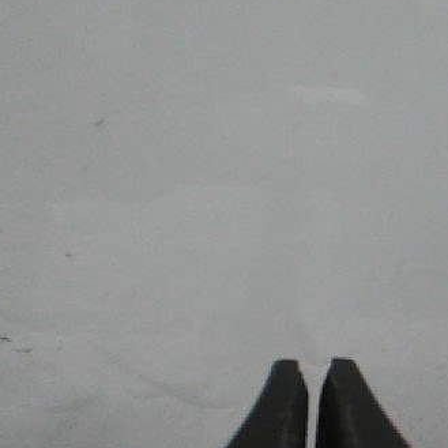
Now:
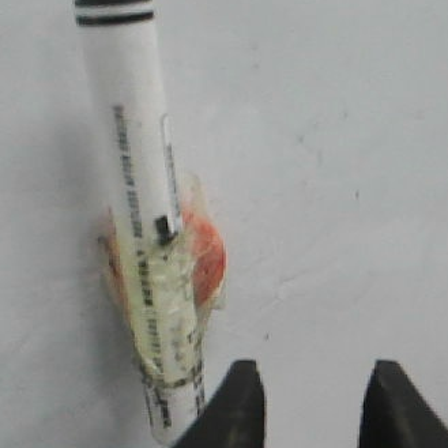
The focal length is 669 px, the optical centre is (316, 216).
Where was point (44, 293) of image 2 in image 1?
hidden
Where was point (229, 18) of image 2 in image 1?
out of view
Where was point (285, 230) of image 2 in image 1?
out of view
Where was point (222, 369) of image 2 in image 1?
on the gripper
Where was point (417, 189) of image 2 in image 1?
out of view
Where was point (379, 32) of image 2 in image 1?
out of view
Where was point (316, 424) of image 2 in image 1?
out of view
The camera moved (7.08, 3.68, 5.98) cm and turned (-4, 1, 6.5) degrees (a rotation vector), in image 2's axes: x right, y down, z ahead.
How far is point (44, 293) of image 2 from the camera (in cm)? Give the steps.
Match in image 1: hidden, so can't triangulate
Depth by eye ≈ 16.7 cm
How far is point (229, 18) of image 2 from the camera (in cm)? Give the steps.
Match in image 1: out of view, so can't triangulate
Depth by eye ≈ 16.6 cm
